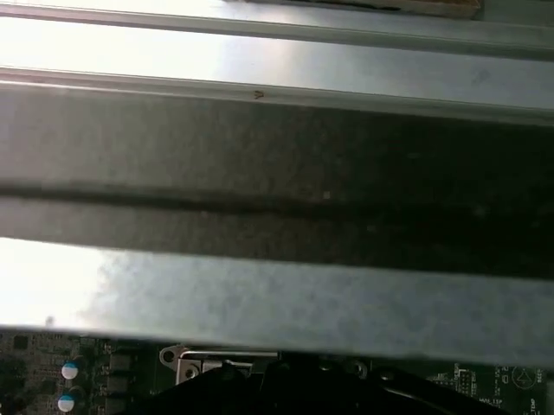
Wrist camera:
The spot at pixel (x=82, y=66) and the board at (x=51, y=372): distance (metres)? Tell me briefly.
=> That's roughly 0.172 meters.
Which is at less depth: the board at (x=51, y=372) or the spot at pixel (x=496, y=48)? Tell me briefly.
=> The board at (x=51, y=372) is the nearer one.
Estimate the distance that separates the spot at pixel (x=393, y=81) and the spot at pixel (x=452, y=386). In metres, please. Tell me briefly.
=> 0.173 meters or so.
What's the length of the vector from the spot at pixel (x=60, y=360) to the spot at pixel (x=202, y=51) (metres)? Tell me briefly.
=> Around 0.188 meters, point to point.
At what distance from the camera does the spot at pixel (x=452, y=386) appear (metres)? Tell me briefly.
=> 0.171 meters, roughly.
